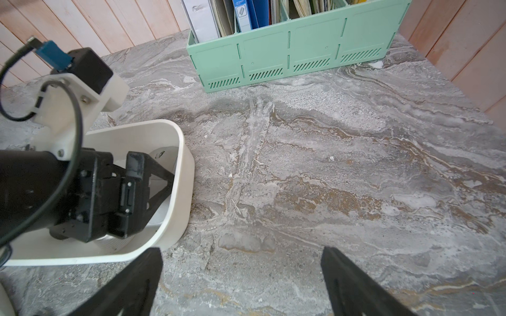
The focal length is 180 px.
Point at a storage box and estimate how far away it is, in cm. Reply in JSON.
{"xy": [346, 35], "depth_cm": 27.6}
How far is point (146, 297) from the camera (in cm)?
8.2
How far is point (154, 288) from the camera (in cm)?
8.8
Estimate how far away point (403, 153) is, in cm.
22.9
